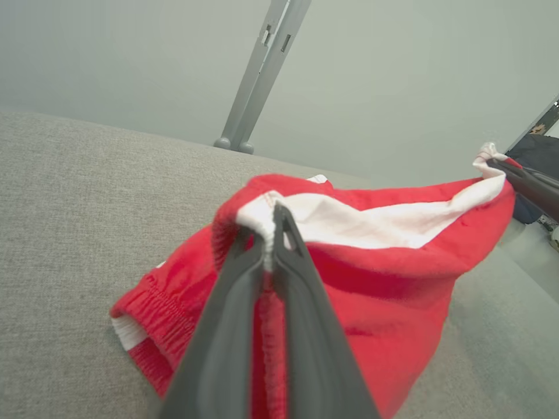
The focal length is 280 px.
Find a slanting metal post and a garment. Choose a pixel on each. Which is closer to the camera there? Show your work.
Slanting metal post: pixel (280, 41), depth ≈ 59.1 cm
Garment: pixel (428, 237), depth ≈ 19.1 cm
Depths: 19.1 < 59.1
Closer to the camera: garment
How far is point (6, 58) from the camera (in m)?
0.46
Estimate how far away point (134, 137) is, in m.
0.32
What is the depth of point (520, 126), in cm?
102.7
